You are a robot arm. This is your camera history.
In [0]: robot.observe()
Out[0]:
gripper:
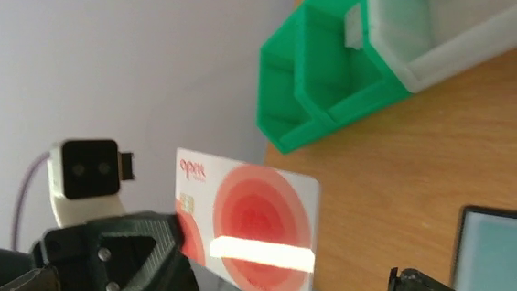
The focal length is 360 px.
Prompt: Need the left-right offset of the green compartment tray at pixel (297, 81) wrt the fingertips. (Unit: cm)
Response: 9.3cm right.

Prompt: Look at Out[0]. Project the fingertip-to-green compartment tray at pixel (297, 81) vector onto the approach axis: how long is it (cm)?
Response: 38.6cm.

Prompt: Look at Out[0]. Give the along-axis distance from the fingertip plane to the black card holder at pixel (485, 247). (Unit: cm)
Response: 15.3cm.

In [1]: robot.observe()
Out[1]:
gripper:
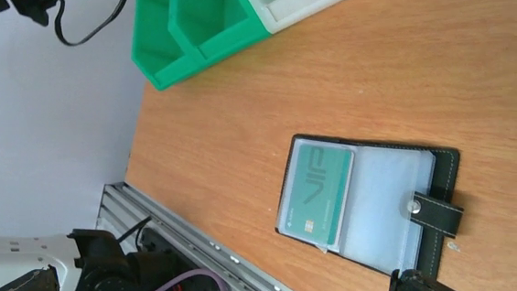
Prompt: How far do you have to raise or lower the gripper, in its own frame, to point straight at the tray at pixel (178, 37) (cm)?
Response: 1.5cm up.

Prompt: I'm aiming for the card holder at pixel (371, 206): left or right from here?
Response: Right.

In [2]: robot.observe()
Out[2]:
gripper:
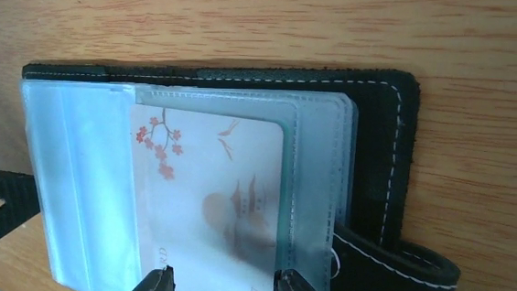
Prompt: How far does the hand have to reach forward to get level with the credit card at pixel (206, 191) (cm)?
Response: 2.3cm.

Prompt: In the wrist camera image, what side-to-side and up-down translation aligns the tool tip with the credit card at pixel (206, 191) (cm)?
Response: 0.5cm left / 1.6cm up.

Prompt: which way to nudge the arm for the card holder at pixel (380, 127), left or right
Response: Right.

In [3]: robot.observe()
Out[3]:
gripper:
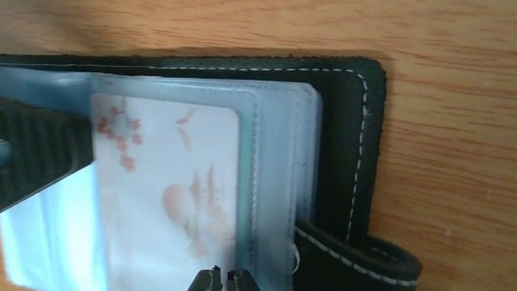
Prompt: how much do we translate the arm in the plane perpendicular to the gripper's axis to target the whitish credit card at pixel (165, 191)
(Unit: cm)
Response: 1.8cm left / 1.6cm up.

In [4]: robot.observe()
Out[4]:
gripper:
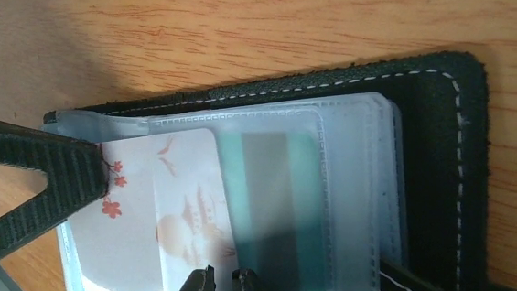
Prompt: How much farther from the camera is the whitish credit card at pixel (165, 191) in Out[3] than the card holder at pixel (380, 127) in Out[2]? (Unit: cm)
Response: 2.6cm.

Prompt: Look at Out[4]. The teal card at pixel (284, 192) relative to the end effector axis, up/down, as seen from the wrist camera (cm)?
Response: 3.0cm up.

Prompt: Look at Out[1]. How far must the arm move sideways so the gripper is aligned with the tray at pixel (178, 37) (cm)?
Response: 5.9cm left.

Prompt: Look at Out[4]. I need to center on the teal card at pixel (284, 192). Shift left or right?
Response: Right.

